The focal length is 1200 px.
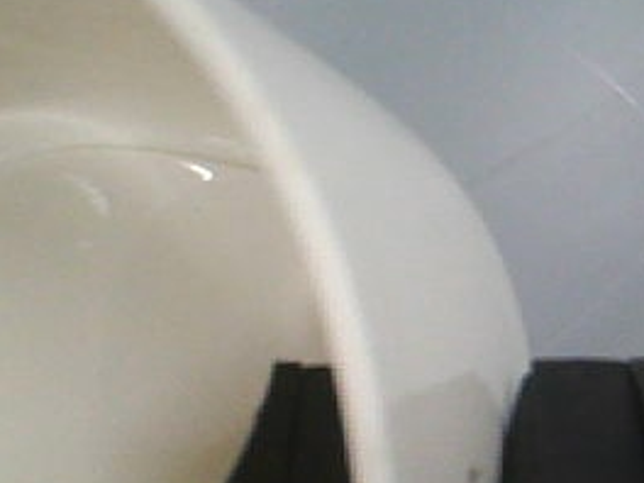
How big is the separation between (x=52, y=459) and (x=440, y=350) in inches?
3.70

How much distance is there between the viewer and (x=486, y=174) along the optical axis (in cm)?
133.2

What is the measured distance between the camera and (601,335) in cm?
119.3

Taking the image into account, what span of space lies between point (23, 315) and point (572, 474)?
0.102 m

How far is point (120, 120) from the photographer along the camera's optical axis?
167 mm

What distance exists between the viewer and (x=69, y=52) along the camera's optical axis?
15.7 centimetres

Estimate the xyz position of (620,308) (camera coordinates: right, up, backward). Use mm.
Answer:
(299, -68, -1205)

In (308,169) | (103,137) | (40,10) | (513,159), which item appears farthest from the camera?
(513,159)

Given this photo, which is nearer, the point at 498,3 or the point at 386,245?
the point at 386,245

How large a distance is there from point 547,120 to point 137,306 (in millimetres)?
1226

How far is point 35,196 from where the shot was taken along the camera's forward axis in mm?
176

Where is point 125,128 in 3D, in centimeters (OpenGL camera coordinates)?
(-2.6, 1.6, -16.9)

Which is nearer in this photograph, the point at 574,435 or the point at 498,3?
the point at 574,435

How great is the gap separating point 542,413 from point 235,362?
0.076 meters

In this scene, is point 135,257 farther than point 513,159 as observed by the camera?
No

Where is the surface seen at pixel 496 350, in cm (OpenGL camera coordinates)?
(1.7, -1.1, -12.1)

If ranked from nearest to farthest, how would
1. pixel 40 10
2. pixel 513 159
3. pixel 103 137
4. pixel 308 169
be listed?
pixel 308 169, pixel 40 10, pixel 103 137, pixel 513 159

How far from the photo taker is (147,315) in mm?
180

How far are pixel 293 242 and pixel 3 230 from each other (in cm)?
4.0

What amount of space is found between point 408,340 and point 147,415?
9.0cm

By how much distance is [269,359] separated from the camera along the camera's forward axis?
17.4 cm

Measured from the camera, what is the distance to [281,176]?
9.5cm

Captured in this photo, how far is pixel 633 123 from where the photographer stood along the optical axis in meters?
1.342
